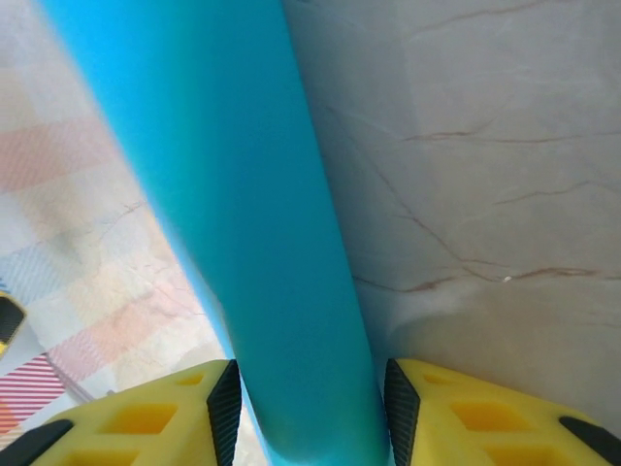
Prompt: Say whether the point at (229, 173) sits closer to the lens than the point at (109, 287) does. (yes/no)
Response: yes

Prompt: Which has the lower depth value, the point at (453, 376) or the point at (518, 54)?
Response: point at (518, 54)

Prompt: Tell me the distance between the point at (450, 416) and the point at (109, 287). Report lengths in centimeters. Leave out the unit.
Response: 22

